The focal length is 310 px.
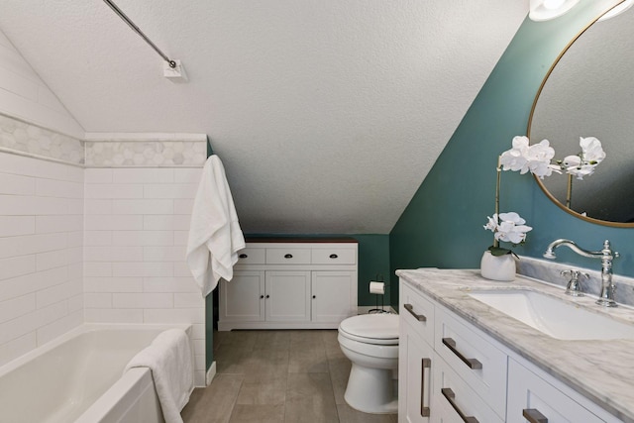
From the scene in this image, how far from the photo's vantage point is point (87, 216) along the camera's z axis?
212cm

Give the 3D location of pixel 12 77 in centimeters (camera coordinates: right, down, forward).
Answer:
(-153, -67, 158)

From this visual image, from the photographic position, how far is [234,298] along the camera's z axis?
3.06 metres

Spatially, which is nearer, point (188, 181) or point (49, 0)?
point (49, 0)

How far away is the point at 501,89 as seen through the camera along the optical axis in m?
1.62

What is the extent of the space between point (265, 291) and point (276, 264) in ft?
0.96

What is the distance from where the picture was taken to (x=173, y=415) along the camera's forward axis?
1.55 meters

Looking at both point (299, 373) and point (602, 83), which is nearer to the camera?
point (602, 83)

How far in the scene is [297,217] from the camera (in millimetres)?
3156

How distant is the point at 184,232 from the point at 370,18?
1691 millimetres

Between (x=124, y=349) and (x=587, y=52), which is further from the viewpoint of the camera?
(x=124, y=349)

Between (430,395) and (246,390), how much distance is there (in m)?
1.34

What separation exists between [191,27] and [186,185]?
3.22 feet

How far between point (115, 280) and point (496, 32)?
2.70 metres

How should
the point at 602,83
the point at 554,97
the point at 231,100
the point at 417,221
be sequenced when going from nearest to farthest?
1. the point at 602,83
2. the point at 554,97
3. the point at 231,100
4. the point at 417,221

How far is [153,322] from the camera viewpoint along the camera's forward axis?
2139 mm

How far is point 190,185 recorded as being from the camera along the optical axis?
213 cm

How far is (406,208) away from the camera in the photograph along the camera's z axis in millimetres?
2975

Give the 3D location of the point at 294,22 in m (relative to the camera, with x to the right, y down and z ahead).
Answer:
(-0.11, -0.90, 1.50)

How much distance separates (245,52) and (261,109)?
389 millimetres

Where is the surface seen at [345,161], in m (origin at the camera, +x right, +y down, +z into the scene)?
(0.22, -0.38, 2.41)

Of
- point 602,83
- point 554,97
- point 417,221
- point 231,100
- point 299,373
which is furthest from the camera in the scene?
point 417,221

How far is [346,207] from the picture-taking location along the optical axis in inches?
118
